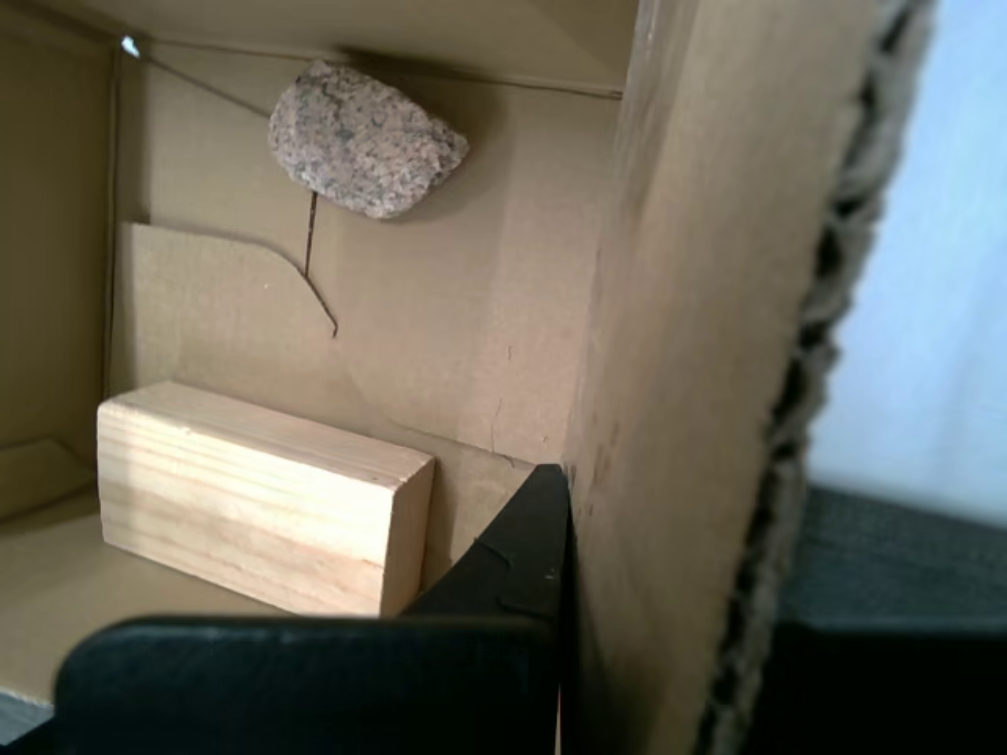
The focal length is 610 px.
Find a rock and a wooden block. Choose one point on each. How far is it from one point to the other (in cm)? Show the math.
Rock: at (348, 134), depth ≈ 19.1 cm
Wooden block: at (295, 511), depth ≈ 20.8 cm
Offset in the image plane ≈ 12.5 cm
Depth offset = 20.8 - 19.1 = 1.7 cm
Total distance = √(offset in the image plane² + depth offset²) = √(12.5² + 1.7²) = 12.6 cm
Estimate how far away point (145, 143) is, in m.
0.24
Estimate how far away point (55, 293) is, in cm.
23.6
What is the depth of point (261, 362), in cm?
24.1
